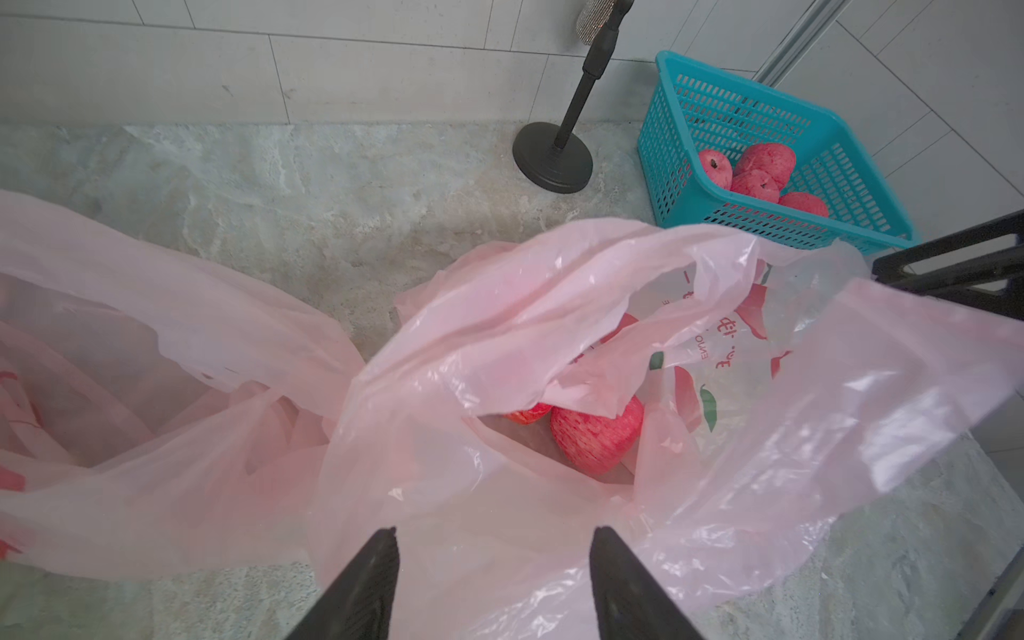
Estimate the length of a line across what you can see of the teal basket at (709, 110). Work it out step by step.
Actual size ≈ 33.5 cm
Opposite edges: (640, 135), (879, 172)
Size in the image = √((879 − 640)² + (172 − 135)²) = 242 px
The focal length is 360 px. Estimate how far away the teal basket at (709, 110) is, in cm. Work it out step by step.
Distance = focal length × actual size ÷ size in the image = 360 × 33.5 ÷ 242 = 49.8 cm
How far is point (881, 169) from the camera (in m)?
0.559
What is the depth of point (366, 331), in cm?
31.8
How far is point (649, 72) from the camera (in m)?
0.558
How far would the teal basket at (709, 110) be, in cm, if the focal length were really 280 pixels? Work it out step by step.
Distance = focal length × actual size ÷ size in the image = 280 × 33.5 ÷ 242 = 38.8 cm
